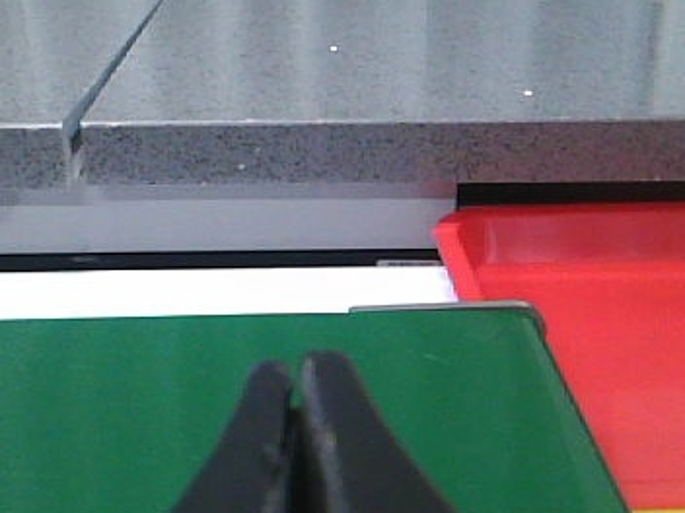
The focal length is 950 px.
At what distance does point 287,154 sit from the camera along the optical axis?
0.525 m

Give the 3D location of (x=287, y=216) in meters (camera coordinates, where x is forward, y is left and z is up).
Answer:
(0.558, 0.033, 0.023)

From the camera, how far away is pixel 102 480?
29.8 cm

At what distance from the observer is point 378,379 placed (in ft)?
1.127

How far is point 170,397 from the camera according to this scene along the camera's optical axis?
0.335 metres

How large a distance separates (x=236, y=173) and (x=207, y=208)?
0.117 ft

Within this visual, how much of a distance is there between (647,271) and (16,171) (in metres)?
0.358

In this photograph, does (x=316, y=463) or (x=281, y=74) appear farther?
(x=281, y=74)

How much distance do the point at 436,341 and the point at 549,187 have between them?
0.682ft

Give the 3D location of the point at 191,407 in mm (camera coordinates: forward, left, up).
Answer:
(330, 52, -51)

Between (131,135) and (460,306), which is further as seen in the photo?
(131,135)

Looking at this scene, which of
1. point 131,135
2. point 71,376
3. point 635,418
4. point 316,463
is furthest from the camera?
point 131,135

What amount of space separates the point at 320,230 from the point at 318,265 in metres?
0.023

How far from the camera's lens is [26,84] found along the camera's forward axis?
58.1 cm

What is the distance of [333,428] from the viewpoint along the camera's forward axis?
9.6 cm

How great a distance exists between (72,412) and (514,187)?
302 millimetres

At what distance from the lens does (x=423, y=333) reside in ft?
1.213

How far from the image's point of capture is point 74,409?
12.94 inches

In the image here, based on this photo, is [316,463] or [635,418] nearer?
[316,463]

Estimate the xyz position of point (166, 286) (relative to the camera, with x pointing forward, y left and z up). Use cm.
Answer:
(54.5, 10.1, -1.7)

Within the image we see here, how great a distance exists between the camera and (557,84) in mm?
578

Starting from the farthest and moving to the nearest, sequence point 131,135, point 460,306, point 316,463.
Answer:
point 131,135 > point 460,306 > point 316,463
